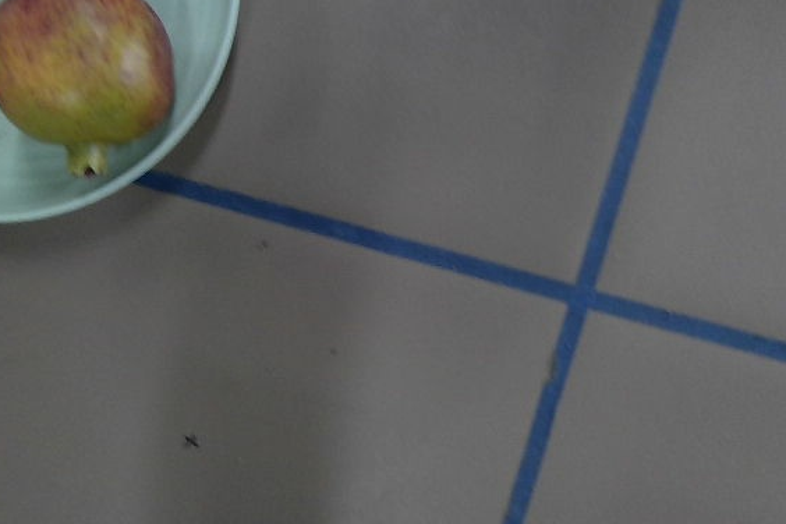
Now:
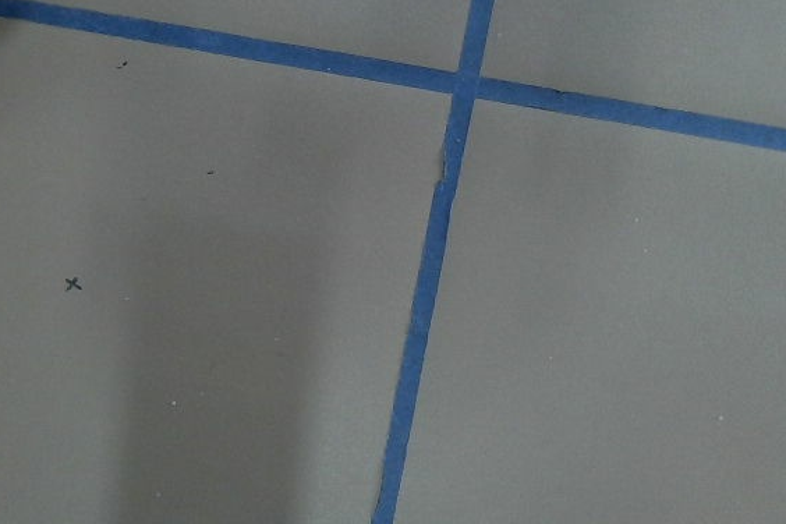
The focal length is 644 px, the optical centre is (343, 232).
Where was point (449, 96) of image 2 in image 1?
[564, 305]
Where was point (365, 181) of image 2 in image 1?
[479, 375]
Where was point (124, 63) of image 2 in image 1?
[265, 244]
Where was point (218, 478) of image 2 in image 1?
out of view
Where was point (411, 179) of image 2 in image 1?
[522, 377]
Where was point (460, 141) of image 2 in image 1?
[571, 347]
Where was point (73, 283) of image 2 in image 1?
[191, 441]
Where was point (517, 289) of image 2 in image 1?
[613, 490]
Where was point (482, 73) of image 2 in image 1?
[597, 287]
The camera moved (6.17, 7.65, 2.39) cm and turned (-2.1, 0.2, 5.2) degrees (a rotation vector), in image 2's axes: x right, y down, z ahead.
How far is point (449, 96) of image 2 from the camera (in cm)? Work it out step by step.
Match in image 1: (564, 305)
Lens distortion: small
Without the rotation = (564, 305) rotated by (2.1, -0.2, -5.2) degrees = (565, 261)
Disparity in y = 261 - 96 = 165 px
Pixels from centre = 261 - 232 = 29 px
Depth = (focal length * move down - pixels from centre * move ahead) / disparity = (644 * 7.65 - 29 * 2.39) / 165 = (4926.6 - 69.31) / 165 = 4857.29 / 165 = 29.4 cm
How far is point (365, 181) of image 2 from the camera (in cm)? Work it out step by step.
Match in image 1: (479, 375)
Lens distortion: small
Without the rotation = (479, 375) rotated by (2.1, -0.2, -5.2) degrees = (487, 338)
Disparity in y = 338 - 181 = 157 px
Pixels from centre = 338 - 232 = 106 px
Depth = (focal length * move down - pixels from centre * move ahead) / disparity = (644 * 7.65 - 106 * 2.39) / 157 = (4926.6 - 253.34) / 157 = 4673.26 / 157 = 29.8 cm
